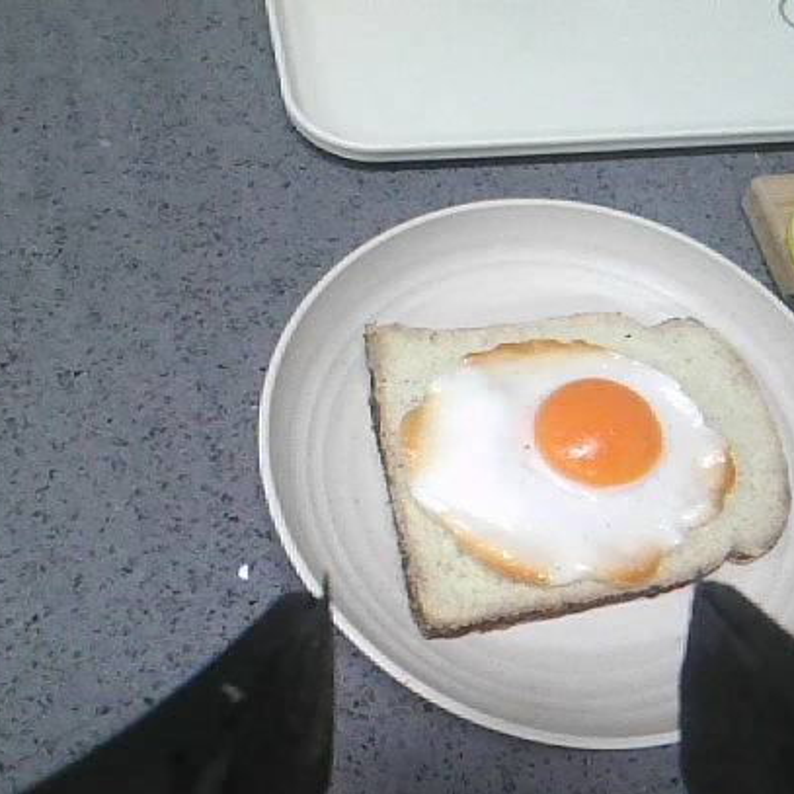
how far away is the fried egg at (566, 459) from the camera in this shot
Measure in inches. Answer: Approximately 11.7 in.
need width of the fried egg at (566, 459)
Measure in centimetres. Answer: The fried egg at (566, 459): about 9.0 cm.
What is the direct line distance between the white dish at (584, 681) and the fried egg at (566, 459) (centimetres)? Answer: I'd say 6.7 cm.
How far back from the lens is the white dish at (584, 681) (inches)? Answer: That's 11.2 in.
